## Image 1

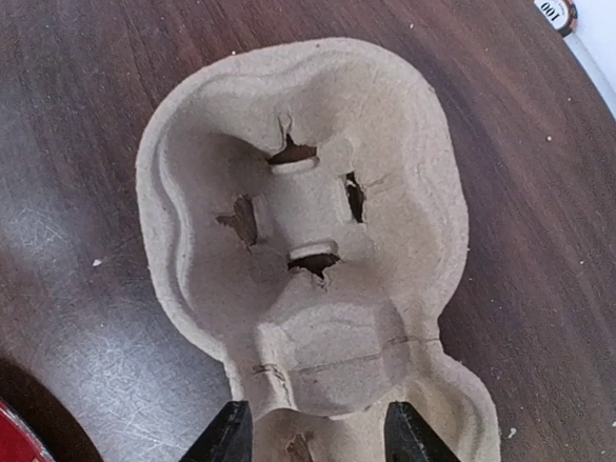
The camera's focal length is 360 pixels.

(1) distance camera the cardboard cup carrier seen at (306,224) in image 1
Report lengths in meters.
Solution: 0.150
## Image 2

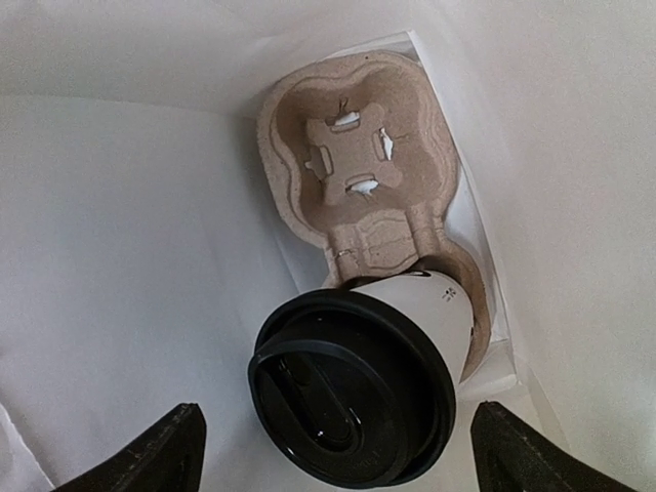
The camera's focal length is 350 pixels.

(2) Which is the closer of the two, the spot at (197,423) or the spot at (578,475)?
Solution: spot at (578,475)
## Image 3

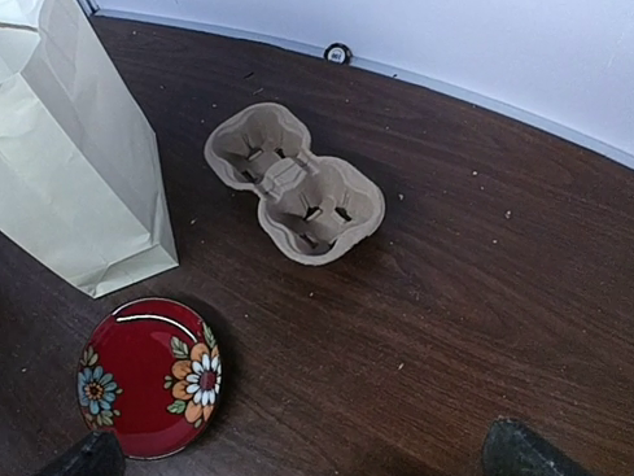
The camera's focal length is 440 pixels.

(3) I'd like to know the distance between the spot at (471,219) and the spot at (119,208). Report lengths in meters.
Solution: 0.330
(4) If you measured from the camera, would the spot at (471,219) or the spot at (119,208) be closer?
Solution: spot at (119,208)
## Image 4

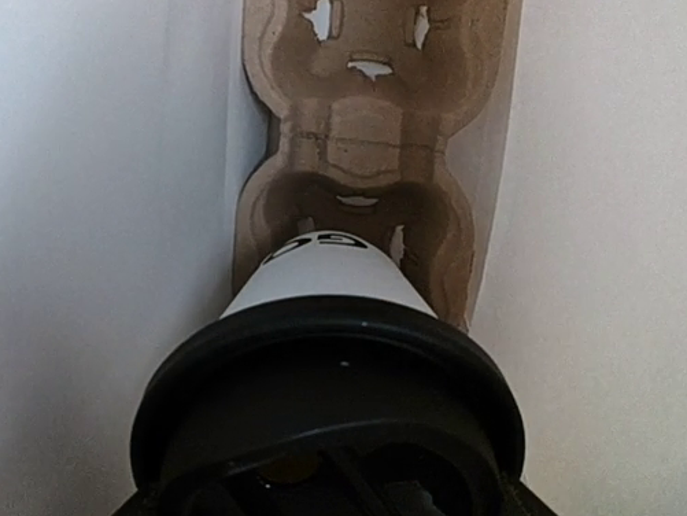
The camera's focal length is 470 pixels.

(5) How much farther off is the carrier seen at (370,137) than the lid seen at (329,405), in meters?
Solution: 0.149
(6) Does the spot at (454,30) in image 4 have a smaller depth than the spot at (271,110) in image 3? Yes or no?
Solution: yes
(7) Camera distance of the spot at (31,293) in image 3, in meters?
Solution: 0.457
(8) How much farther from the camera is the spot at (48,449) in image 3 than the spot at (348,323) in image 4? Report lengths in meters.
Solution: 0.281
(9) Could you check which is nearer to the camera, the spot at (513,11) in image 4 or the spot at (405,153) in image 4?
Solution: spot at (513,11) in image 4
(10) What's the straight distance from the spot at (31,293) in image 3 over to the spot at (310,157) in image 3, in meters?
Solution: 0.374
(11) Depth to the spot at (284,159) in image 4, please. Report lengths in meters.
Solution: 0.225
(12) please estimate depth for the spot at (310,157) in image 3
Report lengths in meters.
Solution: 0.435
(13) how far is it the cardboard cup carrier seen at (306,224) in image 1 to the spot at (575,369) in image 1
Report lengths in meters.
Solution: 0.165
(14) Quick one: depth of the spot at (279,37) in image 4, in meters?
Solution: 0.202
